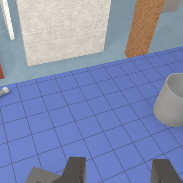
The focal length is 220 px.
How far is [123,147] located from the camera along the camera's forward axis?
383 mm

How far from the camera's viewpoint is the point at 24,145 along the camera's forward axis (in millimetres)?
371

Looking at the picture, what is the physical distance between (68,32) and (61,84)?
1.40 meters

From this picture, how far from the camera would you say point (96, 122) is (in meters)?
0.41

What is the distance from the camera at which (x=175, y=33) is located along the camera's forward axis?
2462mm

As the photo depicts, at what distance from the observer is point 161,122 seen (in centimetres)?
42.5

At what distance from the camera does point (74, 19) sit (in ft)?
5.66

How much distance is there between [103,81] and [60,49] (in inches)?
57.41

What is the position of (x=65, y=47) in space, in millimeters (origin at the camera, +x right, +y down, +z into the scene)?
(-219, -376, 1888)

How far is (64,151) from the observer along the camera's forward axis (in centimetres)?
36.9

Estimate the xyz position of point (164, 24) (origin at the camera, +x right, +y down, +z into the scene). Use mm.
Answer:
(867, -795, 2574)

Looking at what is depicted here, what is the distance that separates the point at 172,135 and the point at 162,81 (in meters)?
0.15

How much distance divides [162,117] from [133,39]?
1.58m

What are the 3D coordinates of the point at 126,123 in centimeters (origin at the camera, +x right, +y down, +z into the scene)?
(6.8, 6.1, 41.8)

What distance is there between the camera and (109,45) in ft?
7.17

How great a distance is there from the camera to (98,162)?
360 millimetres
